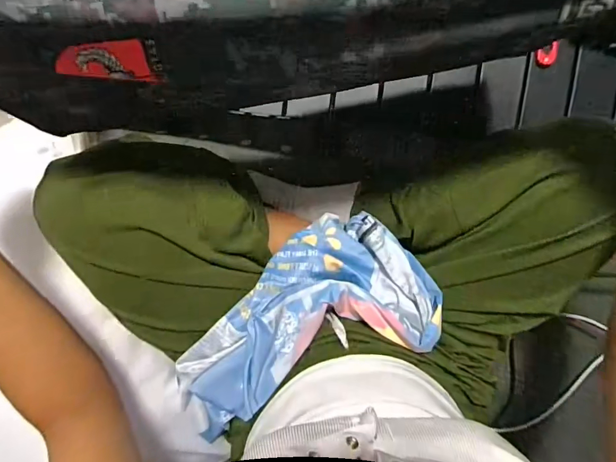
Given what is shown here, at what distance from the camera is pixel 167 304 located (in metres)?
0.503

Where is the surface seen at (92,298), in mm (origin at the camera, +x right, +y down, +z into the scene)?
(-231, 72, 456)

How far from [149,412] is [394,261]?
0.329 m

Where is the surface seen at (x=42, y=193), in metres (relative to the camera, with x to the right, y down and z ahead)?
(-0.259, -0.036, 0.415)

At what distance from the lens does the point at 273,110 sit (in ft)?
1.743

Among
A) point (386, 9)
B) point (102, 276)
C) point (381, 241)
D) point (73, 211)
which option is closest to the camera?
point (386, 9)

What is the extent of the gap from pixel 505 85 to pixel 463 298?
10.64 inches

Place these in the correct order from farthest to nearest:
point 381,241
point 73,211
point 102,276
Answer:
point 381,241
point 102,276
point 73,211

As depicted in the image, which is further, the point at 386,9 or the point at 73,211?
the point at 73,211

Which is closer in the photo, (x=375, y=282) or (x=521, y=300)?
(x=521, y=300)

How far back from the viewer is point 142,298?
19.13 inches

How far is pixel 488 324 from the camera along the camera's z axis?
0.490 m

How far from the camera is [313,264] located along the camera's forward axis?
505 mm

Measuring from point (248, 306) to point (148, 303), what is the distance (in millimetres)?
119

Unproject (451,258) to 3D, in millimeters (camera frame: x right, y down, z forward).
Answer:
(165, 32, 490)

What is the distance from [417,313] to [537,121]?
28.3 cm

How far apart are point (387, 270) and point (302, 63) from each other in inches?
11.00

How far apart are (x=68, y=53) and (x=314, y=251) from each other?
314 millimetres

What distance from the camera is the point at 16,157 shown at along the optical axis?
19.20 inches

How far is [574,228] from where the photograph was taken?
0.416 m

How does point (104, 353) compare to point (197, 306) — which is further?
point (197, 306)

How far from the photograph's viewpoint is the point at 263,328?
46.6 centimetres

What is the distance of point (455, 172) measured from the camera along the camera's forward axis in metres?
0.481
